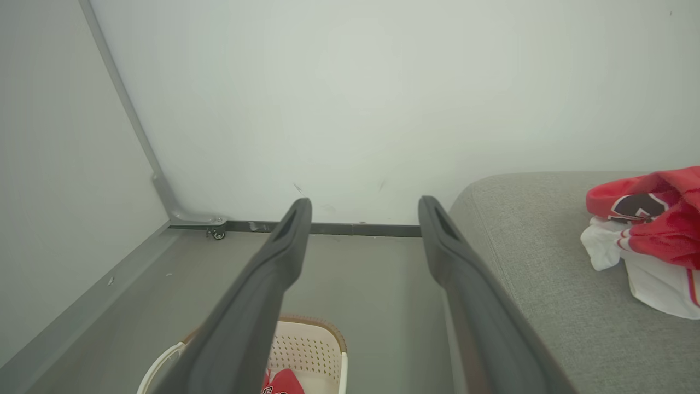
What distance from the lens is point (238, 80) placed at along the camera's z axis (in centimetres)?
70.9

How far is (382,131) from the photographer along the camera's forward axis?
2.331 ft

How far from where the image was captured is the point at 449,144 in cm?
69.6

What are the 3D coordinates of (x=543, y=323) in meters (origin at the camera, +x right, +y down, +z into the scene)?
(0.180, 0.117, 0.245)

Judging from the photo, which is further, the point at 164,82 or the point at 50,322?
the point at 164,82

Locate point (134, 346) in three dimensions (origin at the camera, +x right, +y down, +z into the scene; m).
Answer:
(-0.513, 0.361, 0.634)

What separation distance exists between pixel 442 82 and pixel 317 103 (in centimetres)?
30.7

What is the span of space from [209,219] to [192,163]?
19.9 cm

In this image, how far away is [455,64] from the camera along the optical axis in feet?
1.960

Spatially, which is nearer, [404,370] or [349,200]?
[404,370]

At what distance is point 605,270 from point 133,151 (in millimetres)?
1085

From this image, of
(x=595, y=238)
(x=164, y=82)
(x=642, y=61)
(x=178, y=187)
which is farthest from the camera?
(x=178, y=187)

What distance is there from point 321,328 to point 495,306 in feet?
1.518

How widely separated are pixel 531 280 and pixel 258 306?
1.008 ft

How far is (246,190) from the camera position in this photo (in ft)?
2.931

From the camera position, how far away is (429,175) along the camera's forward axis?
75.2 centimetres

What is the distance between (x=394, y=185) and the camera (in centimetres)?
78.8

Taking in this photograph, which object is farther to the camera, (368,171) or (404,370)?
(368,171)

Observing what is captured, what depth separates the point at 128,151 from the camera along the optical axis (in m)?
0.794

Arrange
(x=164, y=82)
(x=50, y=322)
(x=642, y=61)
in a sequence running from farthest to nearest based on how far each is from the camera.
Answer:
(x=164, y=82) → (x=50, y=322) → (x=642, y=61)

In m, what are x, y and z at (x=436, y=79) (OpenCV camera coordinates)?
(0.201, -0.267, 0.621)

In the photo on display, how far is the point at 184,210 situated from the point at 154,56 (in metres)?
0.506

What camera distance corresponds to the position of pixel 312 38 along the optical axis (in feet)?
2.049
